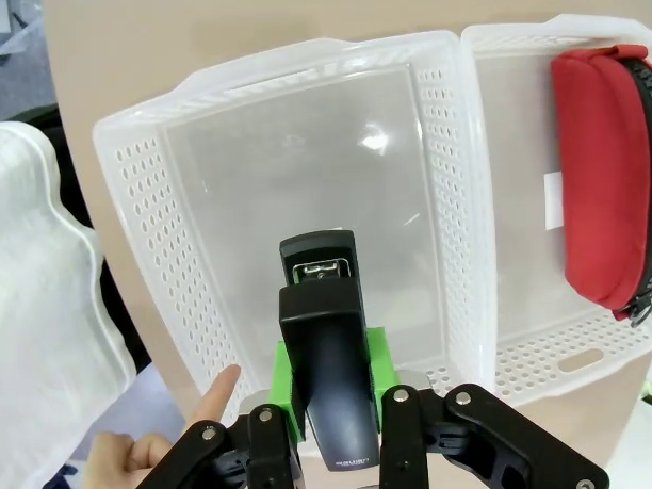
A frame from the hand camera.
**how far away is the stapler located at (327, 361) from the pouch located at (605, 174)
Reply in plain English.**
Measured point to point, the pouch located at (605, 174) and the stapler located at (327, 361) are 23.6 centimetres apart.

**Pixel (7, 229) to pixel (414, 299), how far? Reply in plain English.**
A string stretched from pixel (7, 229) to pixel (414, 299) would measure 37.8 centimetres.

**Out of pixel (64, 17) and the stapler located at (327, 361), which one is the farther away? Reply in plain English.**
Between pixel (64, 17) and the stapler located at (327, 361), the more distant from the lens is pixel (64, 17).

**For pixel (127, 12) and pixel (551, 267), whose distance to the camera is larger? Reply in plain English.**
Measured from the camera, the farther of pixel (127, 12) and pixel (551, 267) is pixel (551, 267).

